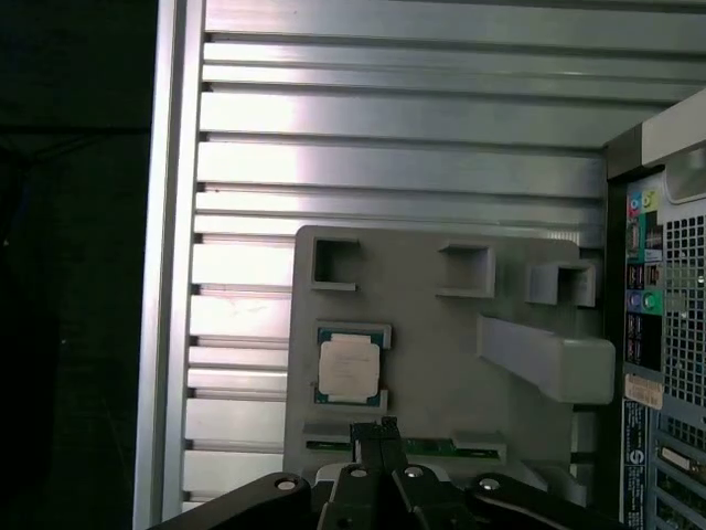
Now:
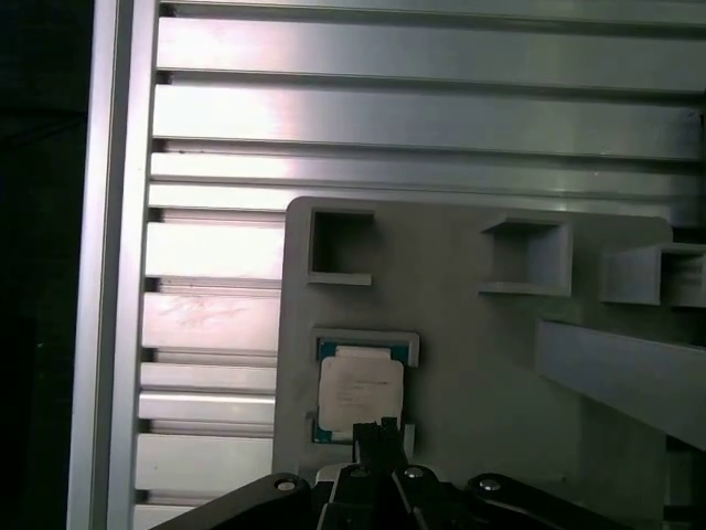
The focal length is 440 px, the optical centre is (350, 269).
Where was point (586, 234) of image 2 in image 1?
[515, 252]
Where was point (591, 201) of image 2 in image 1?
[521, 227]
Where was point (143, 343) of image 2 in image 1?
[190, 333]
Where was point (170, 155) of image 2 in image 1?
[209, 193]
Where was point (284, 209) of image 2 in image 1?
[292, 234]
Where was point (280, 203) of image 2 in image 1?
[290, 230]
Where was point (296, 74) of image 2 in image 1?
[303, 134]
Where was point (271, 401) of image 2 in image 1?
[285, 374]
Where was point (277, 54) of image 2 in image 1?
[289, 119]
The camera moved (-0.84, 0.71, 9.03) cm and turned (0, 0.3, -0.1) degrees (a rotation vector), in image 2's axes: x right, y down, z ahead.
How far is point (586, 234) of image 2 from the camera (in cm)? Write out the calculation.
In image 1: (515, 252)
Lens distortion: small
Corrected for the turn = (515, 252) rotated by (0, -0.3, 0.1) degrees = (512, 252)
Shift in x = 512 − 586 = -74 px
Pixels from centre = 512 − 350 = 162 px
Depth = (focal length × move right − pixels from centre × move ahead) / shift = (440 × (-0.84) − 162 × 9.03) / (-74) = (-369.6 − 1462.86) / (-74) = -1832.46 / (-74) = 24.8 cm
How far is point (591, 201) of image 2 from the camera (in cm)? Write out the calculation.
In image 1: (521, 227)
Lens distortion: small
Corrected for the turn = (521, 227) rotated by (0, -0.3, 0.1) degrees = (518, 227)
Shift in x = 518 − 591 = -73 px
Pixels from centre = 518 − 350 = 168 px
Depth = (focal length × move right − pixels from centre × move ahead) / shift = (440 × (-0.84) − 168 × 9.03) / (-73) = (-369.6 − 1517.04) / (-73) = -1886.64 / (-73) = 25.8 cm
